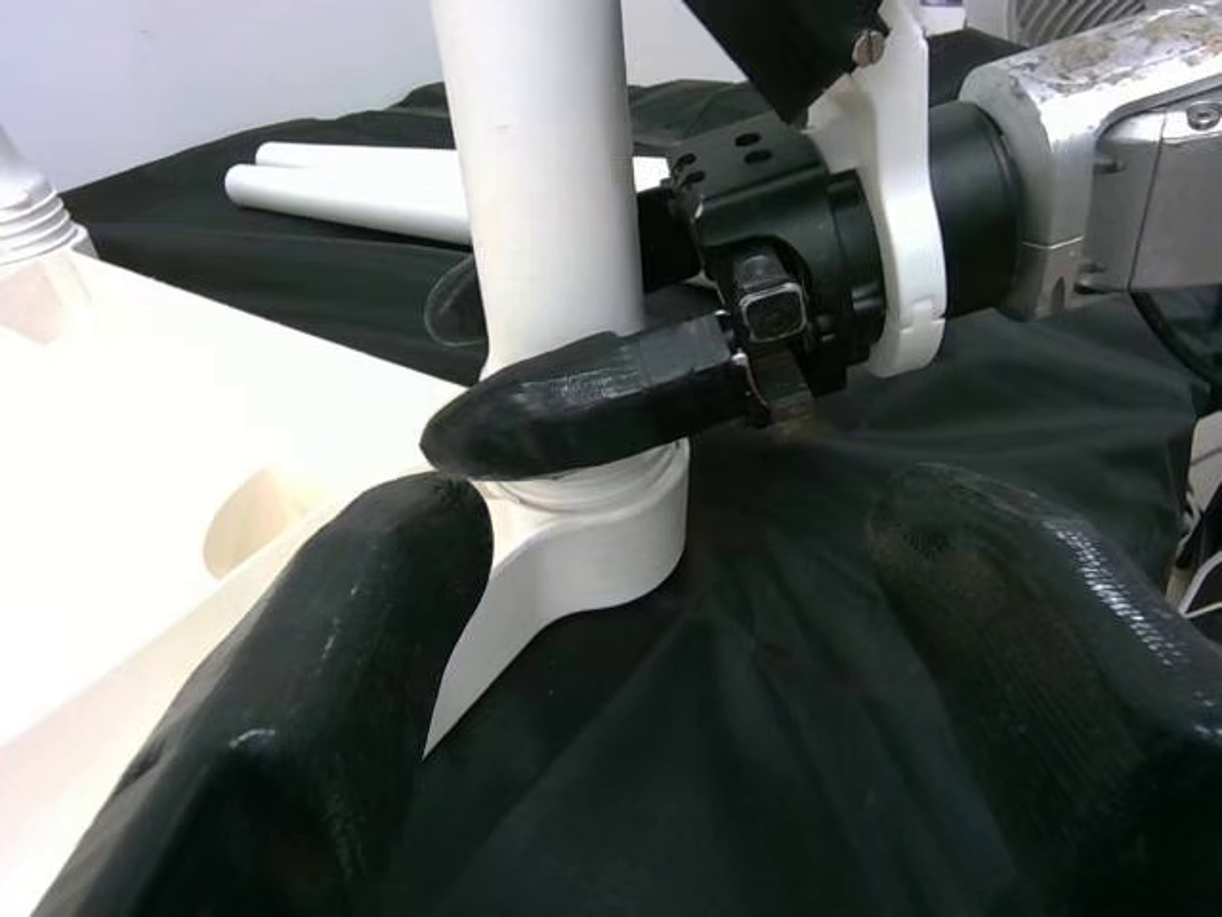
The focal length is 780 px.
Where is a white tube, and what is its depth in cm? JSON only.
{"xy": [537, 85], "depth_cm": 14.0}
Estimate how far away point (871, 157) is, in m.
0.14
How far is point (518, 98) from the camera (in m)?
0.14
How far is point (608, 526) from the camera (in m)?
0.19
